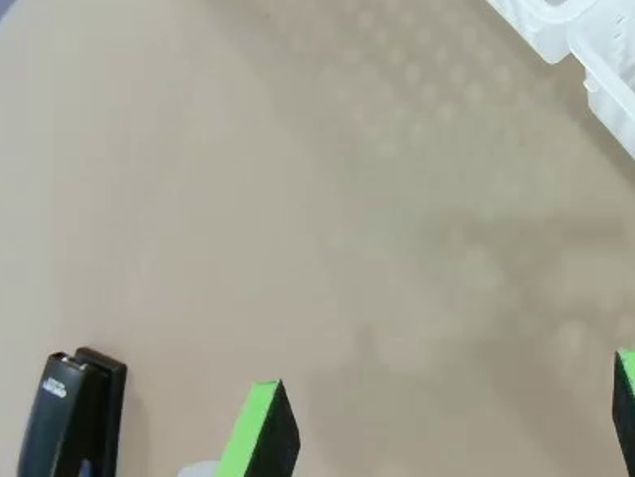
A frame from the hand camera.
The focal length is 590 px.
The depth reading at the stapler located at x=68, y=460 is 26 cm.
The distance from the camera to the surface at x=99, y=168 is 31 cm.
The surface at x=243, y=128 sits 28 cm from the camera.
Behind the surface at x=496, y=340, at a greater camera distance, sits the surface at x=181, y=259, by 6 cm.
